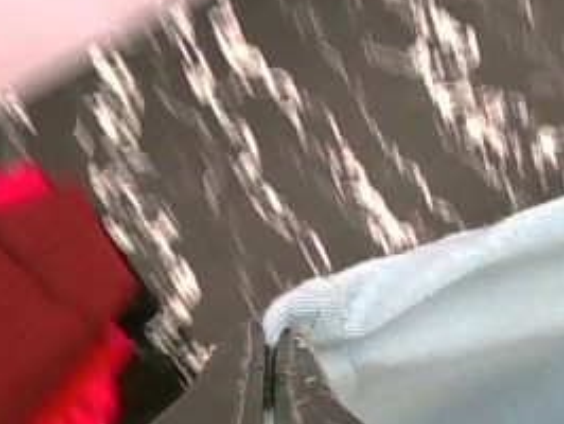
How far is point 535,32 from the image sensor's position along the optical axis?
65.6cm

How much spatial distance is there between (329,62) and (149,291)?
24.1cm

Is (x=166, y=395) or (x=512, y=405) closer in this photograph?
(x=512, y=405)

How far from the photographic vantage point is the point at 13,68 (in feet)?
2.426

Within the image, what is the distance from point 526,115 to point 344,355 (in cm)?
51.7

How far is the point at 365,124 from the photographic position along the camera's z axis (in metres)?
0.655

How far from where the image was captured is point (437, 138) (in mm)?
632

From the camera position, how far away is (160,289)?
0.629 meters

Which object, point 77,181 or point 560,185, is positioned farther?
point 77,181

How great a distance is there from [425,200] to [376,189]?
0.038 meters

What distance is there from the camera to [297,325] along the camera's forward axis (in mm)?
143

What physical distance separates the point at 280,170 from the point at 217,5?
0.194 m

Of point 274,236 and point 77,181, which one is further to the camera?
point 77,181

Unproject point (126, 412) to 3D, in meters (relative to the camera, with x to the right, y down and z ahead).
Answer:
(-0.112, 0.144, 0.587)

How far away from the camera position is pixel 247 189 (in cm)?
65.2

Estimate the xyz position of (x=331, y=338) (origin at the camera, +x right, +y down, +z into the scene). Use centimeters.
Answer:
(0.9, 2.2, 14.4)

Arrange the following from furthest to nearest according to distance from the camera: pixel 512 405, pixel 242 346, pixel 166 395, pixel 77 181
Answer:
pixel 77 181 → pixel 166 395 → pixel 512 405 → pixel 242 346

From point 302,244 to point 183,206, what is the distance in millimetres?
106

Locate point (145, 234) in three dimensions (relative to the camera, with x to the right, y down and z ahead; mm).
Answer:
(-108, 18, 656)

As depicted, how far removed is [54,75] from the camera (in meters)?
0.762

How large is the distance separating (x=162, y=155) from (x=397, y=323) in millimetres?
558

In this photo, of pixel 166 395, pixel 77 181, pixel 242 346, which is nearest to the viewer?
pixel 242 346

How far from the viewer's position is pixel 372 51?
0.687 meters
